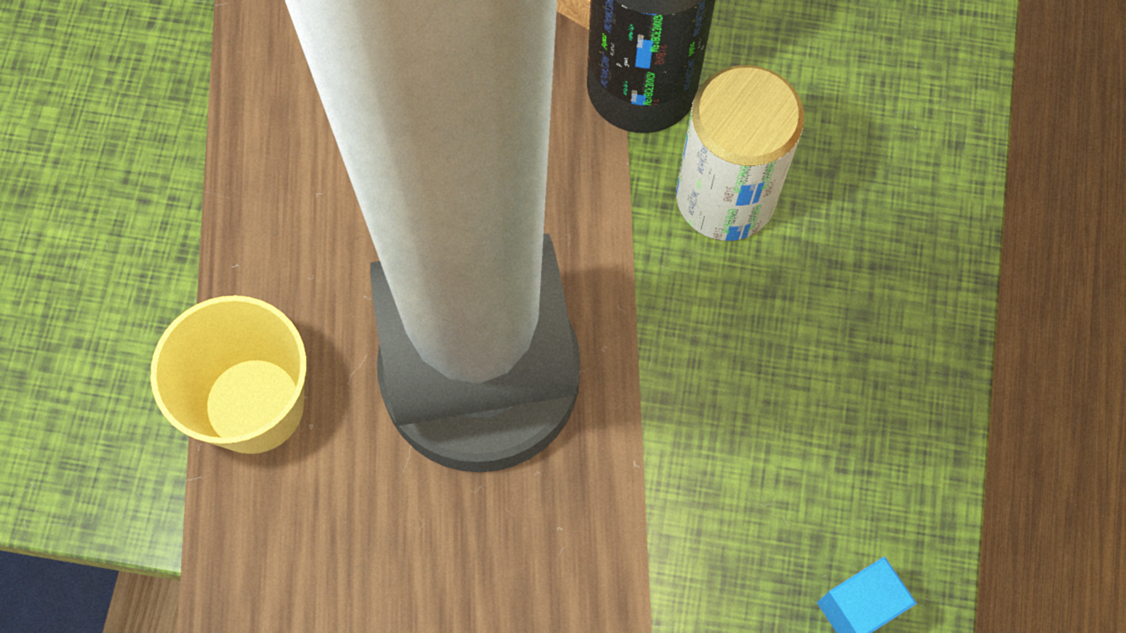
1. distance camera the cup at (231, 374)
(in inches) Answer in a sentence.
Measured from the camera, the cup at (231, 374) is 36.1 inches away.
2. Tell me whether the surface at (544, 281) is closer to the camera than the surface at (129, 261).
Yes
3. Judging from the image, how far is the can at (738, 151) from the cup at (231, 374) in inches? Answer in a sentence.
From the can at (738, 151) to the cup at (231, 374) it is 13.6 inches.
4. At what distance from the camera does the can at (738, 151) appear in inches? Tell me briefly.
The can at (738, 151) sits 33.2 inches from the camera.
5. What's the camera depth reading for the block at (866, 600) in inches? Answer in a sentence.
Relative to the camera, the block at (866, 600) sits at a depth of 32.9 inches.
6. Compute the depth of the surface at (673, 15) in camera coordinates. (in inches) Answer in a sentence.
The photo places the surface at (673, 15) at a depth of 33.1 inches.
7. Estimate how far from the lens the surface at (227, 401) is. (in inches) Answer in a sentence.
In camera coordinates, the surface at (227, 401) has a depth of 35.9 inches.
